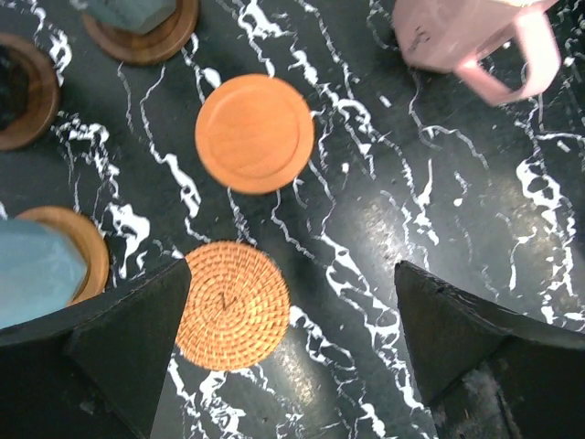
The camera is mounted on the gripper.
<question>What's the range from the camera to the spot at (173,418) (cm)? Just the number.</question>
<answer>28.0</answer>
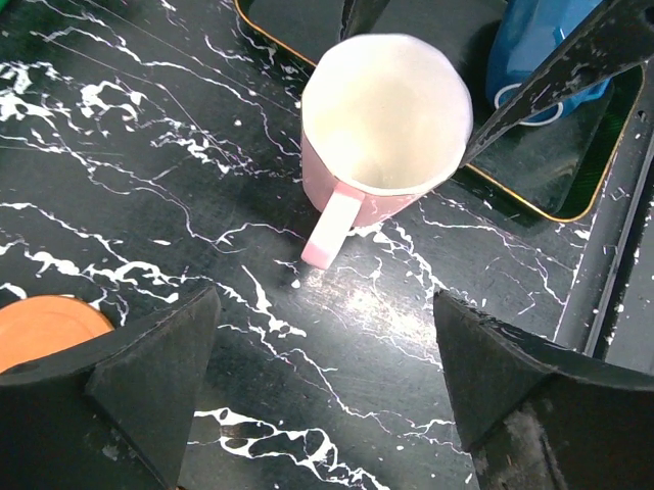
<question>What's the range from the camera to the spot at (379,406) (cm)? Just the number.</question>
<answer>27.4</answer>
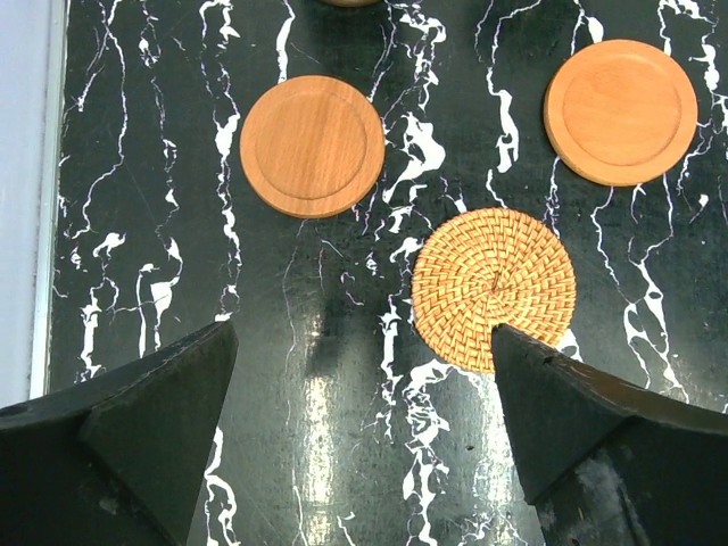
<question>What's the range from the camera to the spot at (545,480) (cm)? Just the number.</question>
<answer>10.3</answer>
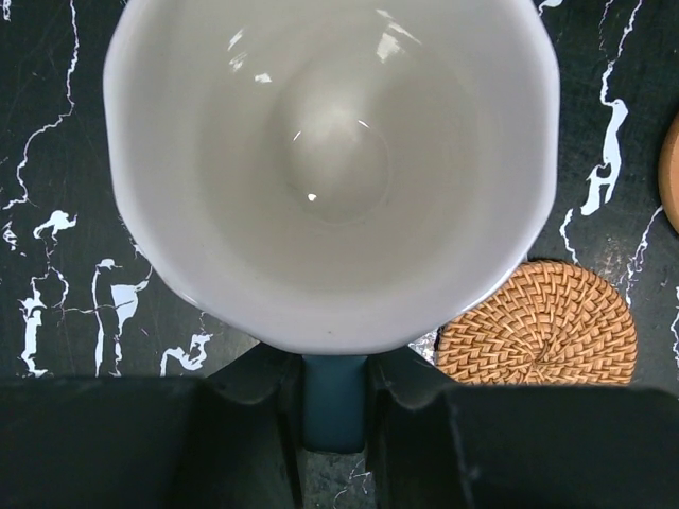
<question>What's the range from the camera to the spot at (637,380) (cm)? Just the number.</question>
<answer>20.7</answer>
